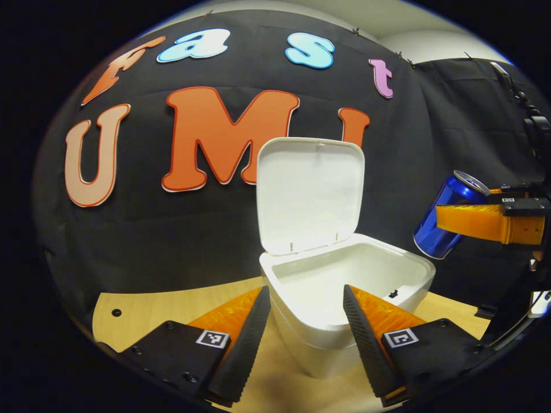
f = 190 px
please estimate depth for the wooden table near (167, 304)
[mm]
Looking through the camera, the wooden table near (167, 304) is about 452 mm away.

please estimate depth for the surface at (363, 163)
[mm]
Looking through the camera, the surface at (363, 163) is about 290 mm away.

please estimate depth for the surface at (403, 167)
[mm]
Looking through the camera, the surface at (403, 167) is about 587 mm away.

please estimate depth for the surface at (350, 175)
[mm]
Looking through the camera, the surface at (350, 175) is about 294 mm away.

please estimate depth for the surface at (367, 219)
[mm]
Looking through the camera, the surface at (367, 219) is about 688 mm away.

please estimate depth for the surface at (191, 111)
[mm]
Looking through the camera, the surface at (191, 111) is about 370 mm away.

